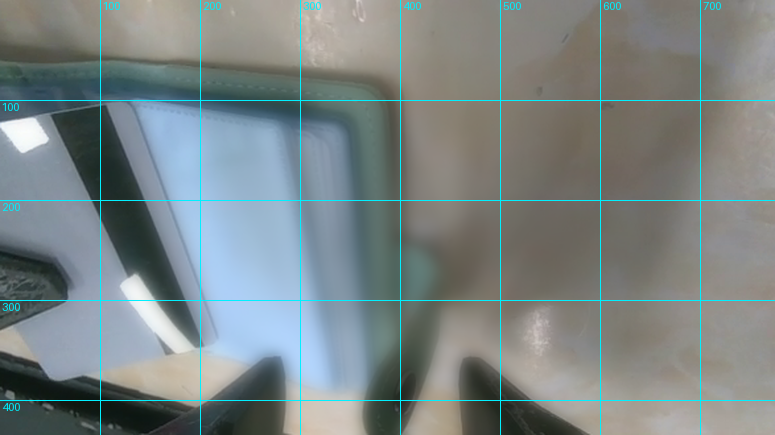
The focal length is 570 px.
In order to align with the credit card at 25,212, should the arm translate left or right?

left

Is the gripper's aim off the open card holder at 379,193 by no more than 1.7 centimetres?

No

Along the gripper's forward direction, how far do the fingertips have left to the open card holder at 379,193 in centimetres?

2.3

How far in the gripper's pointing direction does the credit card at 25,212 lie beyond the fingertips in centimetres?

2.9

